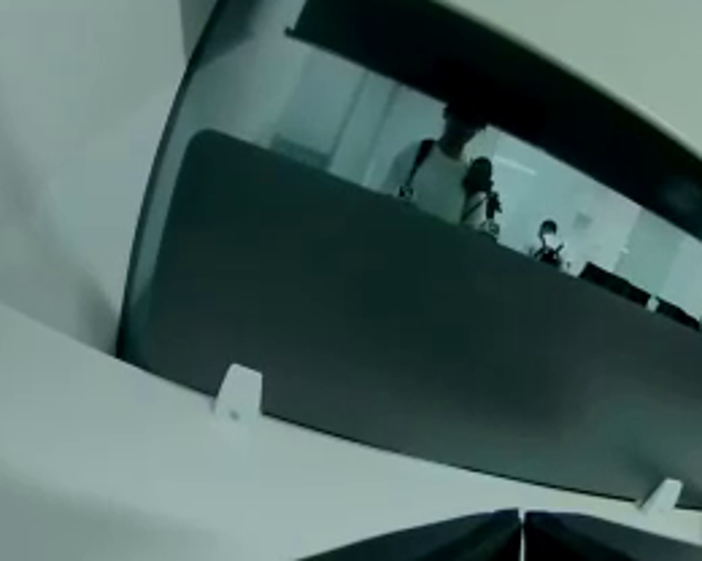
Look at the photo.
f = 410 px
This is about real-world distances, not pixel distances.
point <562, 1> to point <589, 25> straight line: 5.1 cm
point <700, 122> range from camera: 45.1 cm
point <322, 190> z distance from camera: 36.6 cm
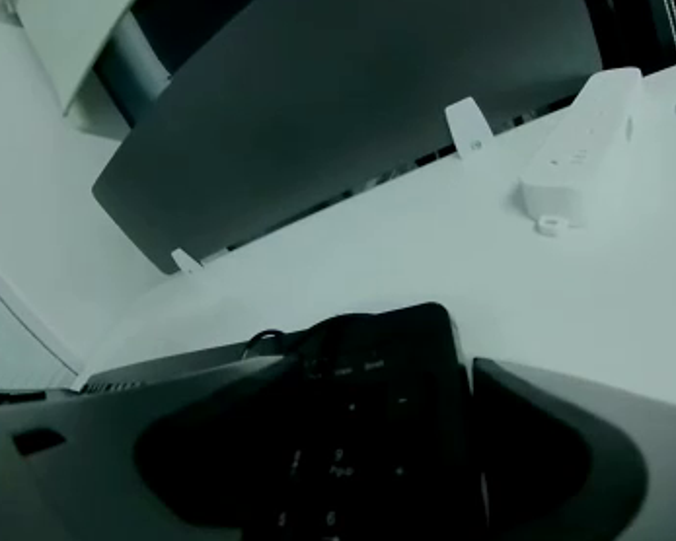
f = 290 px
point <345, 257> to point <131, 353> straight line: 42.0 cm
point <345, 43> range from camera: 23.3 cm
point <131, 353> z distance from camera: 45.1 cm
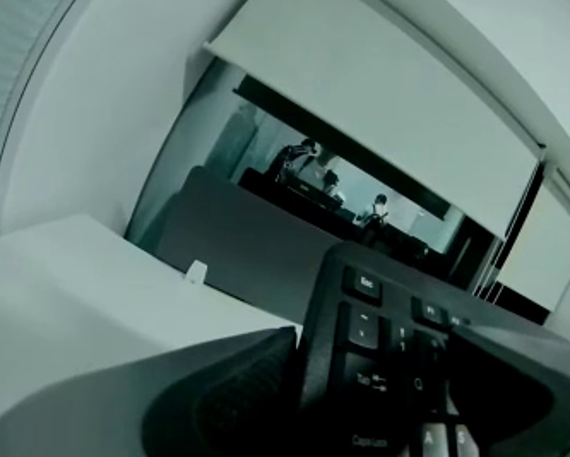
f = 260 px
point <324, 348> to point <483, 343> straight line: 6.0 cm
point <336, 350> range from camera: 9.9 cm
point <483, 343> z distance from camera: 7.0 cm
